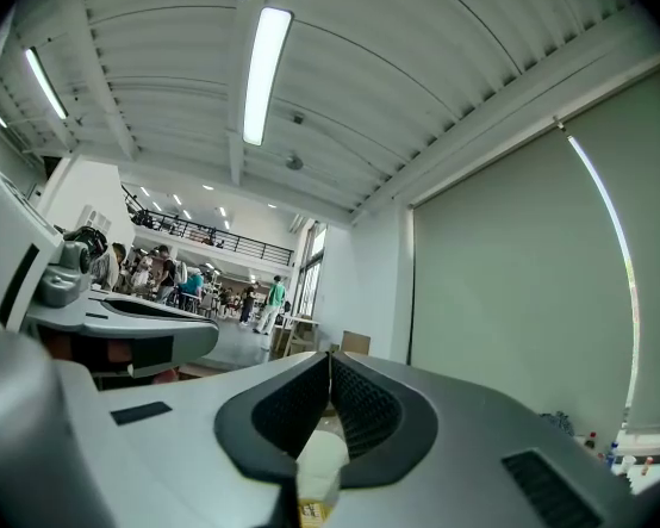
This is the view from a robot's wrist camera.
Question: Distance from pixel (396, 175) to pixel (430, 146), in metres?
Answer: about 0.56 meters

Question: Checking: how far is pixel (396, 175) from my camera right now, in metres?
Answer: about 2.03 meters

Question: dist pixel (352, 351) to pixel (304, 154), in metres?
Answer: about 2.51 meters

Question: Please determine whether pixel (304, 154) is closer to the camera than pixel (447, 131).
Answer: no

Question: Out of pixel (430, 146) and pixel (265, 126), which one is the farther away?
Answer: pixel (430, 146)

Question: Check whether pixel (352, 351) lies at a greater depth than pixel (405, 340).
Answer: yes

